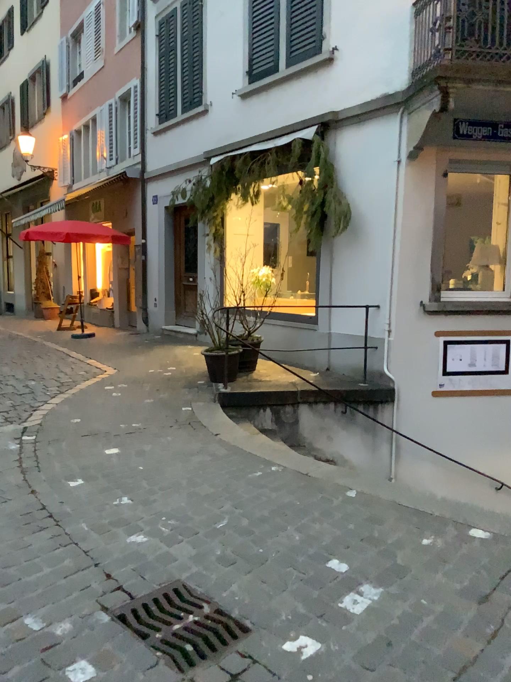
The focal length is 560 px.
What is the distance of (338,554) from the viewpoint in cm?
274

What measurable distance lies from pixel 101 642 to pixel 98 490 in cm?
141

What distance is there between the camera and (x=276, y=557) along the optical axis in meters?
2.73

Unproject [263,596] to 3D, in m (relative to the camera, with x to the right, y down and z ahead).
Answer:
(0.04, 1.14, 2.44)

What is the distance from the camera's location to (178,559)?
2.71 m

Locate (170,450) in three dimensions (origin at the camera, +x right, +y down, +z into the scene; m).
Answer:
(-0.63, 0.87, 4.20)

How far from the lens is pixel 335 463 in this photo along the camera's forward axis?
155 inches

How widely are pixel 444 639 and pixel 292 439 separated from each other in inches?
94.3

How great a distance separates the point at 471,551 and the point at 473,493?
65 centimetres

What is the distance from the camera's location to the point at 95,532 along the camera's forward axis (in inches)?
116

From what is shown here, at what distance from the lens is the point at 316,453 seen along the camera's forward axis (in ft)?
13.7

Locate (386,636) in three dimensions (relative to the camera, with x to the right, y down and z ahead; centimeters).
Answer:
(51, 117, 217)

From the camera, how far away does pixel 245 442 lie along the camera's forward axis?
14.5 ft

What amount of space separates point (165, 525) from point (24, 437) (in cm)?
195

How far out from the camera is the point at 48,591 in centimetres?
242

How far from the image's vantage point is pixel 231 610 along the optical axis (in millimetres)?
2357
